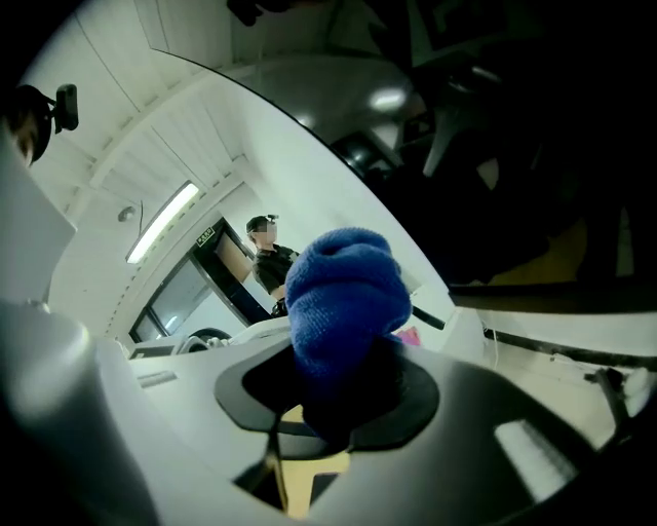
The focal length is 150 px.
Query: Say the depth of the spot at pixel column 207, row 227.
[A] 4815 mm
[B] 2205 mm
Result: [B]
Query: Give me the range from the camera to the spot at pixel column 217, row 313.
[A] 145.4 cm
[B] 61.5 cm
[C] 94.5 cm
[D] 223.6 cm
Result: [D]
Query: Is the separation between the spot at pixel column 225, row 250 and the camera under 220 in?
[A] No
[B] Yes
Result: [B]
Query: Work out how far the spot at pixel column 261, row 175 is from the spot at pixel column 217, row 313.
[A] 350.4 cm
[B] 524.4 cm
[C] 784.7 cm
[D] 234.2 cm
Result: [D]
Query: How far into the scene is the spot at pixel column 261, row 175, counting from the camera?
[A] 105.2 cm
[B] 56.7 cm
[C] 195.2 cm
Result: [C]
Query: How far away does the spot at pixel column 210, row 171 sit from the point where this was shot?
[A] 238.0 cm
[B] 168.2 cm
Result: [B]
